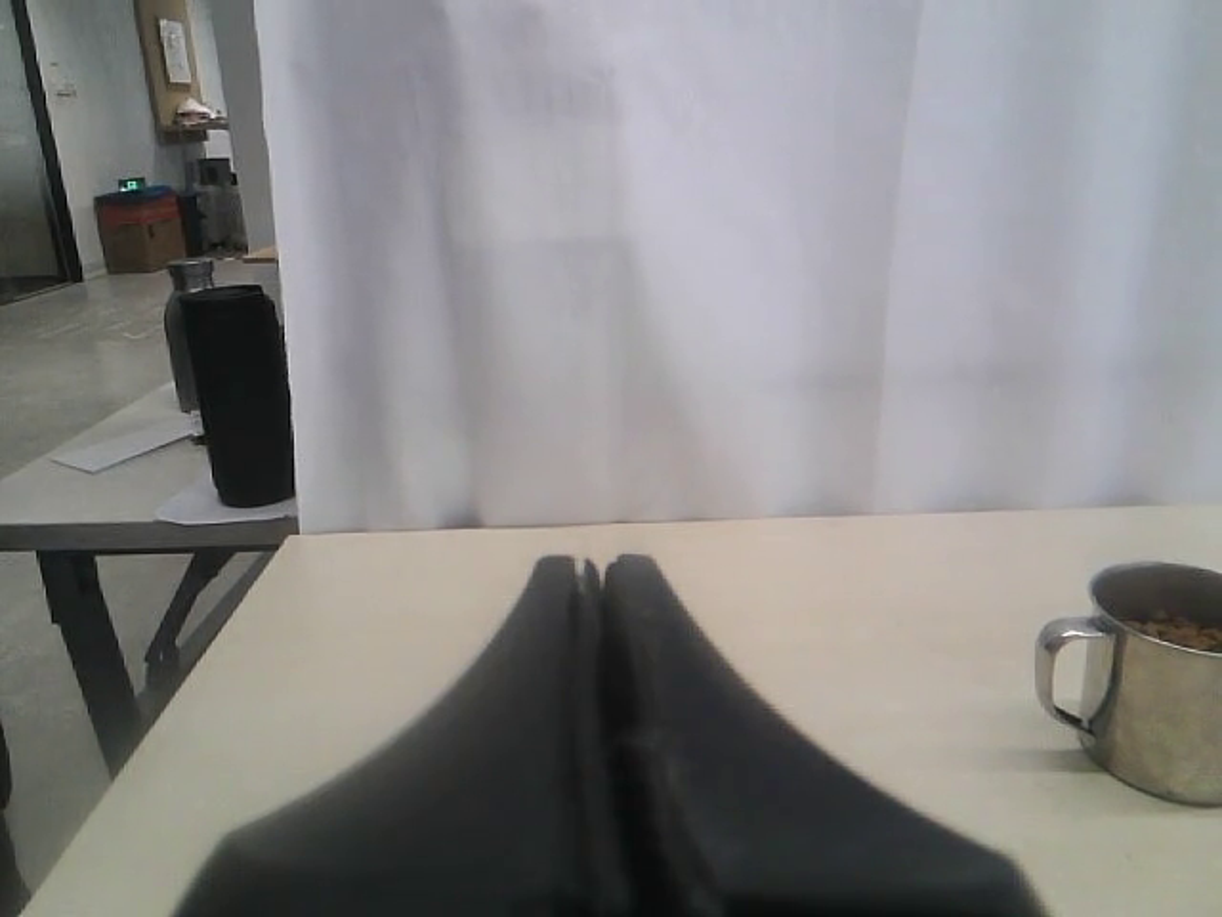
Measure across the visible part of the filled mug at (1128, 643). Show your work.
Actual span ≈ 10.0 cm
Edges: (1128, 564), (1128, 784)
Span in pixels = 784 - 564 = 220 px
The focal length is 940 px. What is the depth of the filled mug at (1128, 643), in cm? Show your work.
Distance from the camera = focal length * actual span / span in pixels = 940 * 10.0 / 220 = 42.7 cm
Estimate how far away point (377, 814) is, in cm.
6.1
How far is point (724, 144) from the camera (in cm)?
63.7
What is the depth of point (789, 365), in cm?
68.4
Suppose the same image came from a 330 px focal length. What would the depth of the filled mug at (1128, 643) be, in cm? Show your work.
Distance from the camera = focal length * actual span / span in pixels = 330 * 10.0 / 220 = 15.0 cm
